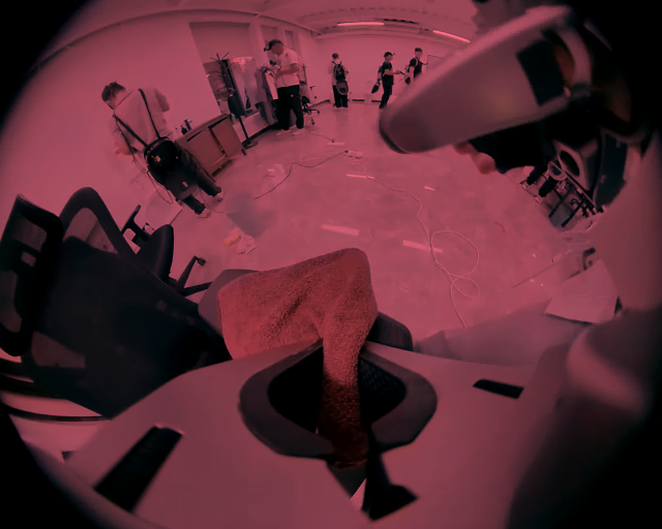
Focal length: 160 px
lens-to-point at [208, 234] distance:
127.0 cm.
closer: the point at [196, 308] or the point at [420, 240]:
The point at [196, 308].
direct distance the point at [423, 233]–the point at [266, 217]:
127.6 cm.
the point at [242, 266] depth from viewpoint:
105.7 cm.
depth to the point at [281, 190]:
144.5 cm.
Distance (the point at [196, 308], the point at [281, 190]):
143.1 cm.
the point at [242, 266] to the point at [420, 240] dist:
130.3 cm.
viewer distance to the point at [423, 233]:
105.9 cm.
